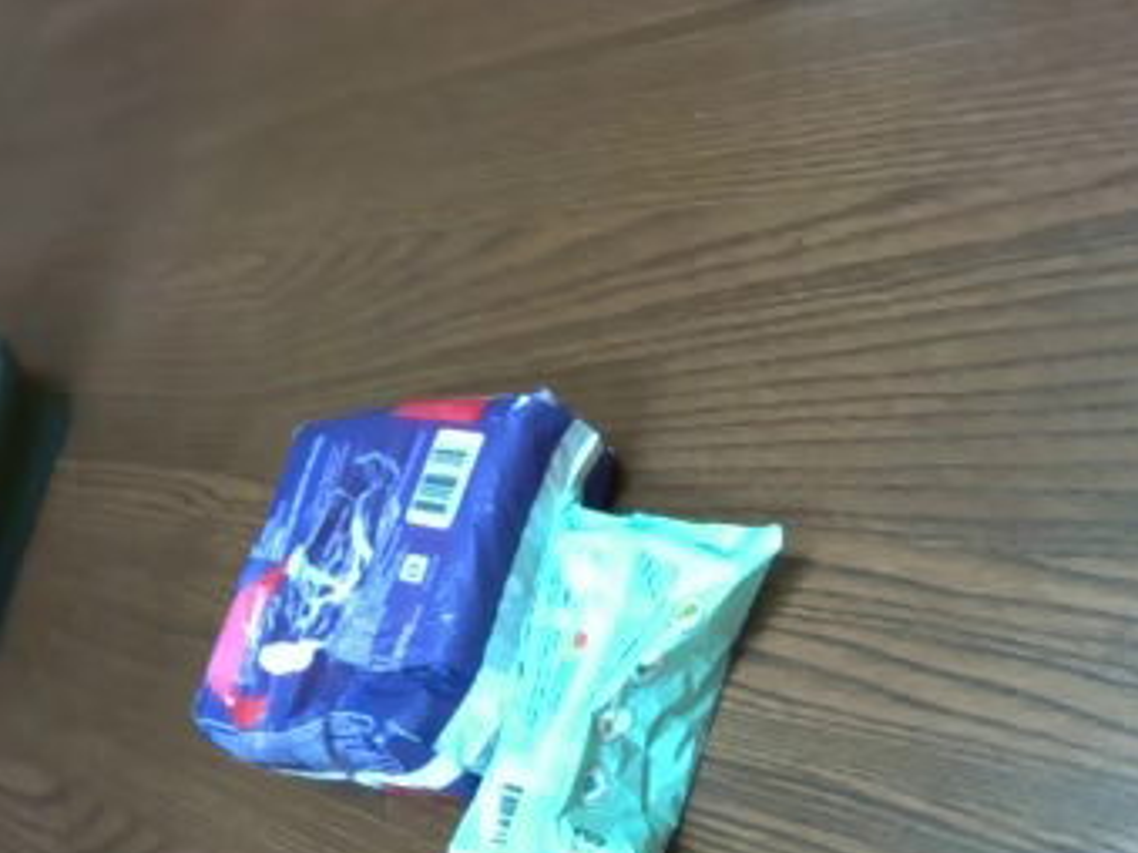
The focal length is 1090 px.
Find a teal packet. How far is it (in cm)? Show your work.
Location: (652, 579)
Edge pixels: (517, 669), (703, 738)
Size in the image = √((703 − 517)² + (738 − 669)²) = 198 px
Actual size ≈ 5.9 cm
Depth = focal length × actual size / size in the image = 1090 × 5.9 / 198 = 32.5 cm
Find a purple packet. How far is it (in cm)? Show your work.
Location: (364, 656)
Edge pixels: (331, 776), (477, 396)
Size in the image = √((477 − 331)² + (776 − 396)²) = 407 px
Actual size ≈ 12.9 cm
Depth = focal length × actual size / size in the image = 1090 × 12.9 / 407 = 34.5 cm
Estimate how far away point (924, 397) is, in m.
0.33
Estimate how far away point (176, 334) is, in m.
0.59
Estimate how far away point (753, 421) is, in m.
0.36
